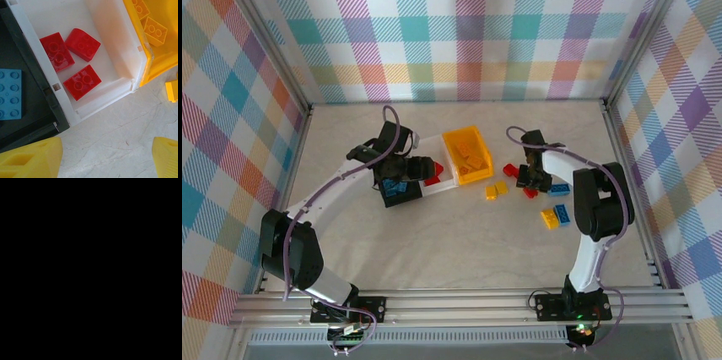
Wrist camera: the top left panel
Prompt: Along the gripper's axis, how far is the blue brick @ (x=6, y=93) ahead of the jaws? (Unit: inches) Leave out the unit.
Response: 4

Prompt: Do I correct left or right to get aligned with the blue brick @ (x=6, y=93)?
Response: left

